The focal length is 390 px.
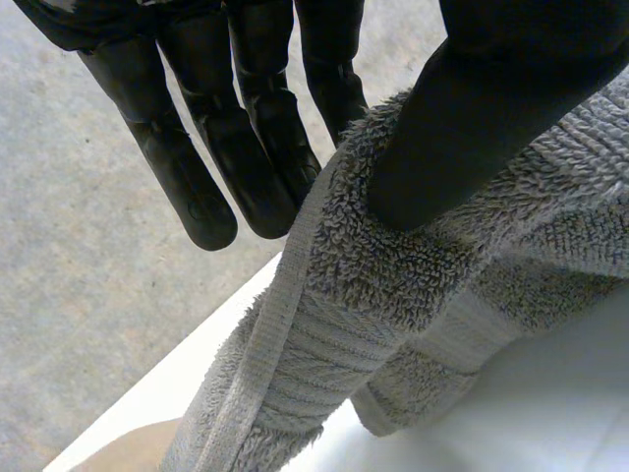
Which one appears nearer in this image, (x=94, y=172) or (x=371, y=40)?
(x=94, y=172)

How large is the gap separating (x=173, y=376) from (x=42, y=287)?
0.729 feet

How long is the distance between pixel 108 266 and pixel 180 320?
136 mm

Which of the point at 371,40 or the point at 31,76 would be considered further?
the point at 371,40

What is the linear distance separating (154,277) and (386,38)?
60.3 centimetres

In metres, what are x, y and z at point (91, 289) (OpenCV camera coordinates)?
(-0.329, 0.074, 0.565)

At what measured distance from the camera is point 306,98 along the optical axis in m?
0.676

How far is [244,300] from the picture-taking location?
60.9cm

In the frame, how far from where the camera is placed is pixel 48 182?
53.0 centimetres

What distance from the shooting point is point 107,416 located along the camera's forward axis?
57.2 cm

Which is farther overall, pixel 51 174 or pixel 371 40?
pixel 371 40

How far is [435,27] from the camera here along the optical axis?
30.54 inches

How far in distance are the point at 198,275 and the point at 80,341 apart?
19.2cm

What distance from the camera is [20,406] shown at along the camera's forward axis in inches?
21.33

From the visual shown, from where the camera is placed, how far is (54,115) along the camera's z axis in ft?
1.726

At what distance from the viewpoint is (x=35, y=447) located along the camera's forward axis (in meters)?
0.554

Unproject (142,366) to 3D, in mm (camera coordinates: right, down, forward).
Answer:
(-273, 200, 603)

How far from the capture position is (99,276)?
1.861ft

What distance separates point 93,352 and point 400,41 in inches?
30.07

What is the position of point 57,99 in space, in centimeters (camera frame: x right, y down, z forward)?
(-35.5, -19.2, 52.6)

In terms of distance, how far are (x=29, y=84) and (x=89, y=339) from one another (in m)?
0.365
